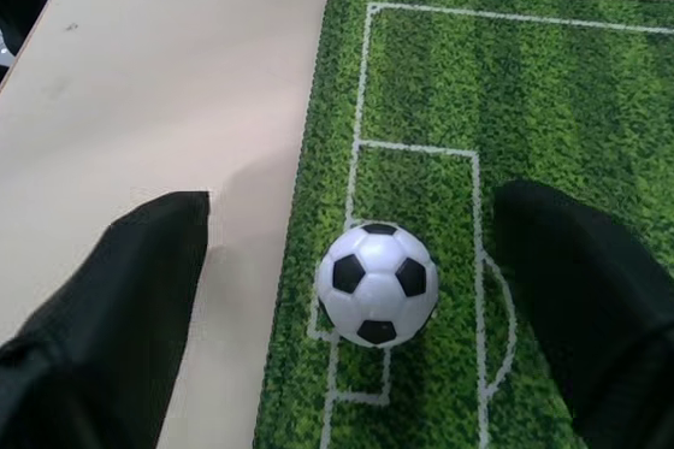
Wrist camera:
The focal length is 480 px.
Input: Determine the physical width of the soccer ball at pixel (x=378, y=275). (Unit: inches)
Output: About 0.9 inches
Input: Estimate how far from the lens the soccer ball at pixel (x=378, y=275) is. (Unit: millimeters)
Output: About 83 millimeters
